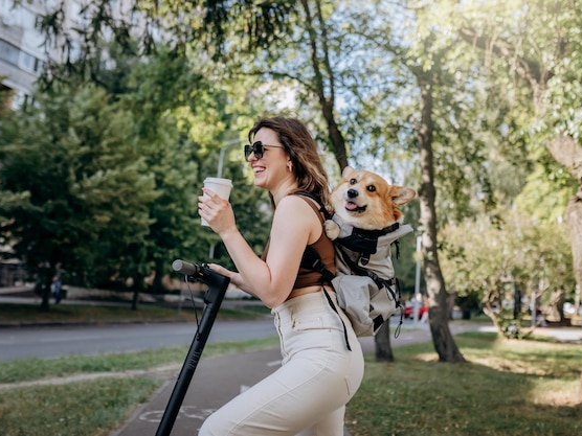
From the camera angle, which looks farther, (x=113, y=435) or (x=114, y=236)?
(x=114, y=236)

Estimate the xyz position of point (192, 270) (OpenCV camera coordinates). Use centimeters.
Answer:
(-39, 21, 239)

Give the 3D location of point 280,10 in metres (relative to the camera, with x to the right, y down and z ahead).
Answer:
(-0.15, -2.83, 8.34)

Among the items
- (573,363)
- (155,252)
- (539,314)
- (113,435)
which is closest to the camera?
(113,435)

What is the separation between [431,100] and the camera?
1454 centimetres

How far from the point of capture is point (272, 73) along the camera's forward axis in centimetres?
1383

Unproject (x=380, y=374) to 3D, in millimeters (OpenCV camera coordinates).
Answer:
(1738, 3051, 11902)

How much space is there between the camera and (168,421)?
2.18 meters

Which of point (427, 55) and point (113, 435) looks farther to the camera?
point (427, 55)

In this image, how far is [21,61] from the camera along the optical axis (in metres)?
37.5

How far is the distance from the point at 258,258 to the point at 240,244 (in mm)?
102

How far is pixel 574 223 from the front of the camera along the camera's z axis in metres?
8.94

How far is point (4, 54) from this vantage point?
1427 inches

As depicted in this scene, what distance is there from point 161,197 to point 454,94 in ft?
61.0

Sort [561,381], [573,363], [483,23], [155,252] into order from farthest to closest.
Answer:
1. [155,252]
2. [573,363]
3. [561,381]
4. [483,23]

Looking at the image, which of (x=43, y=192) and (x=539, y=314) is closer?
(x=43, y=192)

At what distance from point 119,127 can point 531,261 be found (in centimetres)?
1802

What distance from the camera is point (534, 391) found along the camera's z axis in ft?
34.2

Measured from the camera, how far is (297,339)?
2.21 m

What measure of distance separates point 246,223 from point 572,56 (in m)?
28.7

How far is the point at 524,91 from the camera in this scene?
11.0 meters

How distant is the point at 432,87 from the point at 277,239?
1218cm

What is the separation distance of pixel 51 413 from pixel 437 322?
34.5 feet
